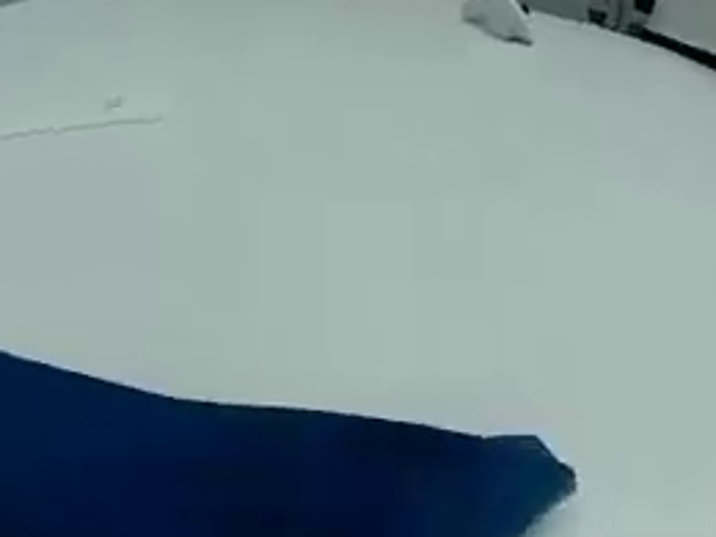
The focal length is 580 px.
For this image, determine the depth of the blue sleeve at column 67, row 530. The blue sleeve at column 67, row 530 has a depth from the camera of 12.0 centimetres.
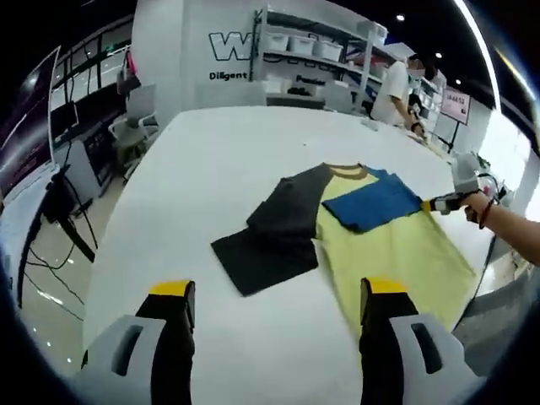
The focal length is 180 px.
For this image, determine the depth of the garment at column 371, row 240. The garment at column 371, row 240 has a depth from the camera of 25.6 centimetres.
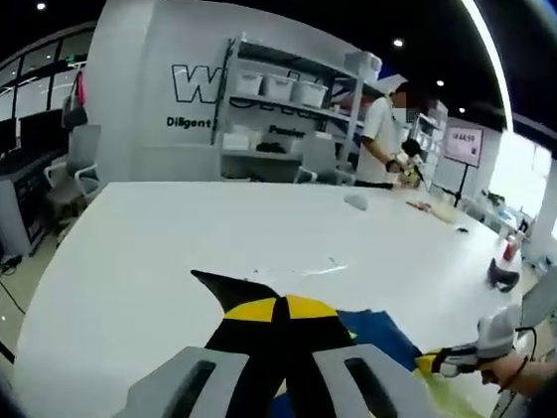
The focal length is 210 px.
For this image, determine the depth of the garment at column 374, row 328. The garment at column 374, row 328 has a depth from the camera of 31.0 centimetres.
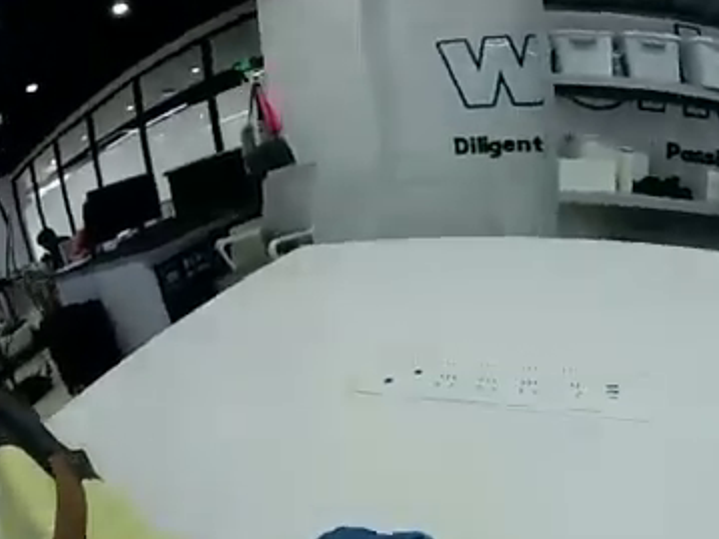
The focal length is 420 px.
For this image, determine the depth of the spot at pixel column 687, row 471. The spot at pixel column 687, row 471 has a depth from the camera of 22.1 centimetres.
